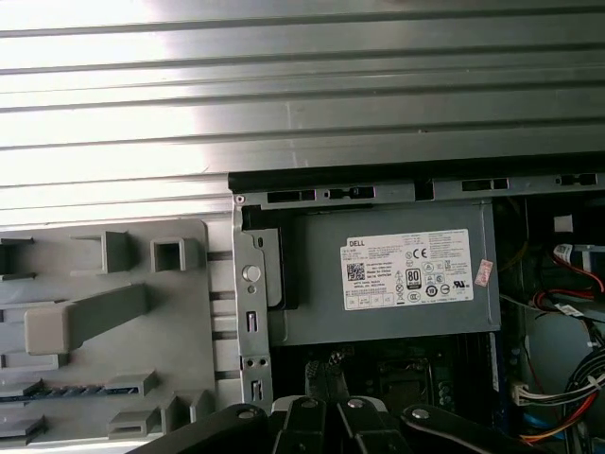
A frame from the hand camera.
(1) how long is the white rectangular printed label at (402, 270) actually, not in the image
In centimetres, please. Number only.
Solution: 7.6
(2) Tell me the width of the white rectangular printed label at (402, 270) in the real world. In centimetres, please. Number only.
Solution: 4.2
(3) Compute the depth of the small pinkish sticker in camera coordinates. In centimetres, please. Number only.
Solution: 22.2
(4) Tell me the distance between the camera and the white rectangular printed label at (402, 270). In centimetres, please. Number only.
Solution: 22.2
